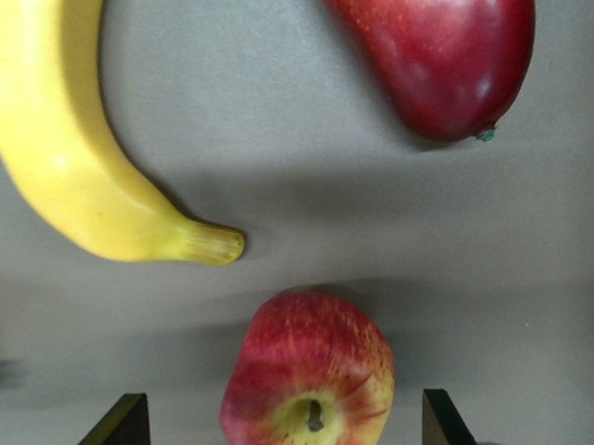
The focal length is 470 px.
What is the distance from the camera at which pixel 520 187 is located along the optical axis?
0.204 m

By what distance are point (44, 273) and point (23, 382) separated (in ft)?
0.198

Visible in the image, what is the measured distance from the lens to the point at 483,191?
205 millimetres

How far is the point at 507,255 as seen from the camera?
212 mm

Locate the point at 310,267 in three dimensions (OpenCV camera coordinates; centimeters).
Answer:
(0.7, 2.1, 21.6)

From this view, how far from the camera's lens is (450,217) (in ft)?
0.683

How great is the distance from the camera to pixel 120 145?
0.203 m

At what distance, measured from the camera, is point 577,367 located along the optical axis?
0.226 metres

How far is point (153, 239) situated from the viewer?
0.189 meters

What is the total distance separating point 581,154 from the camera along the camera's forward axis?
0.200m

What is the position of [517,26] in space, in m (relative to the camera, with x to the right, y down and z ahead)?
(0.070, -0.062, 0.144)

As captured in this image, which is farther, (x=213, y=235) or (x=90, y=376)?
(x=90, y=376)

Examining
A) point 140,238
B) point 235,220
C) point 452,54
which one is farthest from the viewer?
point 235,220

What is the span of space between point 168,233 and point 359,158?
0.285 ft

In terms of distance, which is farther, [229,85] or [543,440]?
[543,440]

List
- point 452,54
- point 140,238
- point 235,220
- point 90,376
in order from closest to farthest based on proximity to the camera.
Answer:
point 452,54, point 140,238, point 235,220, point 90,376

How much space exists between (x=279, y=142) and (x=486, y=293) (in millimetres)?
121

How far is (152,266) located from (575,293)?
201 millimetres

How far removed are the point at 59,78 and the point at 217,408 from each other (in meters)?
0.167

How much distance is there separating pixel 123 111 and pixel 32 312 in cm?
10.6

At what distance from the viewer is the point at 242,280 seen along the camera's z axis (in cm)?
21.8

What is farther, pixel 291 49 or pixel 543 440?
pixel 543 440

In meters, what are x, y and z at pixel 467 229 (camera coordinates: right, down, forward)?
(0.078, 0.003, 0.209)
